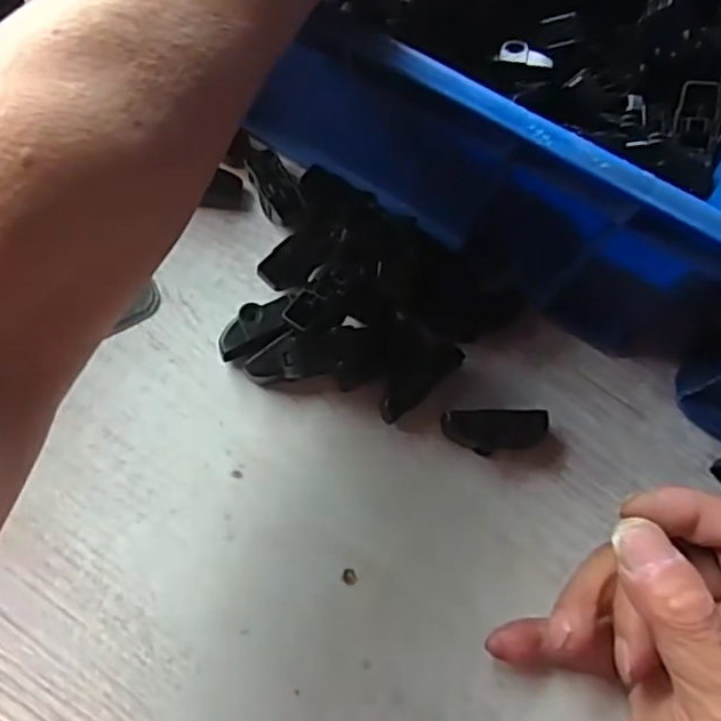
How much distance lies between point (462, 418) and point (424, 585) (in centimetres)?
7.4

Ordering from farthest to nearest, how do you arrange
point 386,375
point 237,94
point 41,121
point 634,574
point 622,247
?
point 386,375
point 622,247
point 634,574
point 237,94
point 41,121

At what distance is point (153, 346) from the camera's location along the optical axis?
351mm

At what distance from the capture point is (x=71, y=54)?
6.95 inches

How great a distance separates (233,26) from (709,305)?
27.5cm

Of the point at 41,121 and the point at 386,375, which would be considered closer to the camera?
the point at 41,121

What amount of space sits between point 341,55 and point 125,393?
185mm

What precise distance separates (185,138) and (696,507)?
21.9cm

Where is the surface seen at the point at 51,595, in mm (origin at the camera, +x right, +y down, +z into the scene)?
(-132, 98, 315)

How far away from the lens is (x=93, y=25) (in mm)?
181

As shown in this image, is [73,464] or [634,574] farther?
[73,464]

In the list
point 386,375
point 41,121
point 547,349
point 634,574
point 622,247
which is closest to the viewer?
point 41,121

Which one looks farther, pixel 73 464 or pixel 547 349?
pixel 547 349

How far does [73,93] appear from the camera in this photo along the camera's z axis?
0.175m

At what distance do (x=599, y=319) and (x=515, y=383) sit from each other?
0.162 feet

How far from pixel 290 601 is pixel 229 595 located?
0.026 metres

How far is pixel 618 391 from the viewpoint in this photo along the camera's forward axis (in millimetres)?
369

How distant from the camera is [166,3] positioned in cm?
19.4

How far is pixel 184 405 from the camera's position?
344 millimetres

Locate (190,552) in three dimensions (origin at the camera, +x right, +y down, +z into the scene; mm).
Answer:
(-76, 82, 327)

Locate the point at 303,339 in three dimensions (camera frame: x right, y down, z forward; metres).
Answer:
(-0.026, -0.011, 0.323)

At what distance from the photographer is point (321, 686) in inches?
12.49

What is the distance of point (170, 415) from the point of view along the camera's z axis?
342 mm
